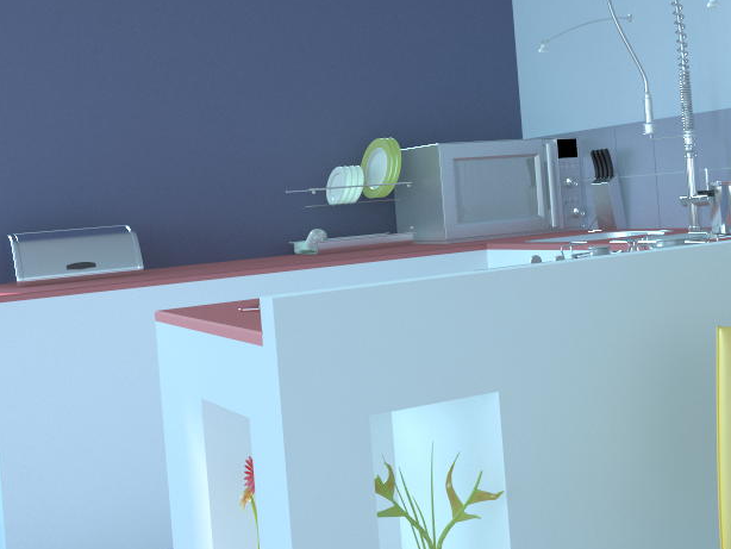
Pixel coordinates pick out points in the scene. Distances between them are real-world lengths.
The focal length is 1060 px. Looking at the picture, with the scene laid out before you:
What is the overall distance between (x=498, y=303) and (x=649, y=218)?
2.17m

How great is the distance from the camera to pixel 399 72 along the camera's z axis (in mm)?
3975

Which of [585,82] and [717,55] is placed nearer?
[717,55]

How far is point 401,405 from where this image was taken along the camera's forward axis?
151 centimetres

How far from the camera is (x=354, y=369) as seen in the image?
1.48m

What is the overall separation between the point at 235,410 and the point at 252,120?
2256 millimetres

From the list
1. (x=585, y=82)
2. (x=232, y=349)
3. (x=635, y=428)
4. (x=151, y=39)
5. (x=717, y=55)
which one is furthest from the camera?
(x=585, y=82)

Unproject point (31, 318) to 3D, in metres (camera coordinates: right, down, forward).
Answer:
(-0.88, 0.11, 2.83)

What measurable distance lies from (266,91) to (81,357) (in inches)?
50.4

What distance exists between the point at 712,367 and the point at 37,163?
2366mm

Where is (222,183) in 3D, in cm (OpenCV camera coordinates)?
(-50, -32, 368)

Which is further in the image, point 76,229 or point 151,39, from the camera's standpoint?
point 151,39

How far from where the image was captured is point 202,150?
365cm

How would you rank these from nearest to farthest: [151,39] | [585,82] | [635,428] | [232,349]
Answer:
[232,349] < [635,428] < [151,39] < [585,82]

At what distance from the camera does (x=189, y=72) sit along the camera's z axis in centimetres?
362

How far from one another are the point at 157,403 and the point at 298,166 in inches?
45.3

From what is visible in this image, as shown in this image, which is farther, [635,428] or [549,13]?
[549,13]

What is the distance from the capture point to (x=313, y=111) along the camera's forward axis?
3.82m

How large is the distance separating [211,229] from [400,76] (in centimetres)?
94

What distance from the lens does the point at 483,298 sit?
1.57 metres

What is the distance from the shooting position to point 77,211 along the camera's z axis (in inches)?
137

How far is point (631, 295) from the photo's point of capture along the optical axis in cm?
169

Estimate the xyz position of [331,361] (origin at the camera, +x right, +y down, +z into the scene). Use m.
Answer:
(-0.05, 0.12, 1.46)
